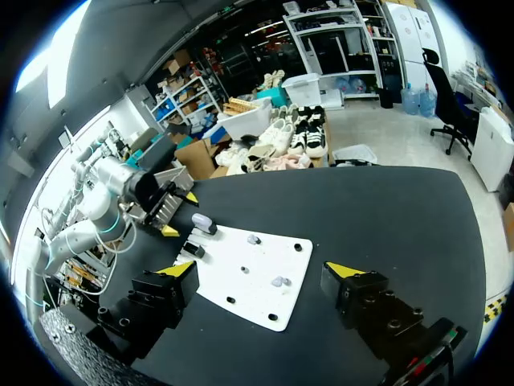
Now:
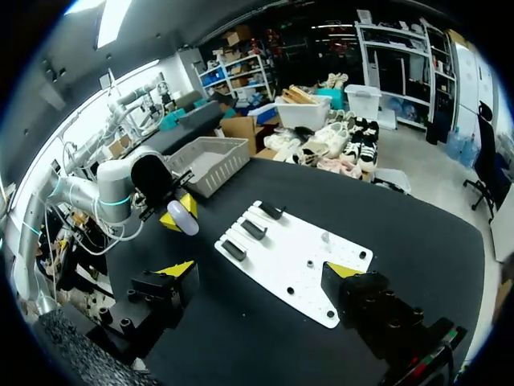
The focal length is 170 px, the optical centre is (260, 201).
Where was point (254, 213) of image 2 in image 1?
[194, 234]
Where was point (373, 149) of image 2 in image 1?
[318, 133]
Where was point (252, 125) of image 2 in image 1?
[205, 148]
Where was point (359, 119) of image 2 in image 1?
[301, 109]
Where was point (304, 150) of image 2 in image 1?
[250, 157]
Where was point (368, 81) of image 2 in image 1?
[310, 70]
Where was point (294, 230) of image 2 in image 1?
[230, 241]
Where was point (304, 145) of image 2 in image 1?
[249, 153]
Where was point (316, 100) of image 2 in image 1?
[255, 104]
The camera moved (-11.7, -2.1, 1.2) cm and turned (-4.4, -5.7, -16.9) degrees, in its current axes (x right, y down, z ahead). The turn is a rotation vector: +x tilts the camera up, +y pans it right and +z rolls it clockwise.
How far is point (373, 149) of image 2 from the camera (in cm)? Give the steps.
Same point in image 1: (318, 133)
Lens distortion: too large to triangulate
Depth by eye ≈ 72.5 cm
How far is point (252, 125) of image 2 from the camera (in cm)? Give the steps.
Same point in image 1: (205, 148)
Lens distortion: too large to triangulate
Depth by eye ≈ 150.8 cm
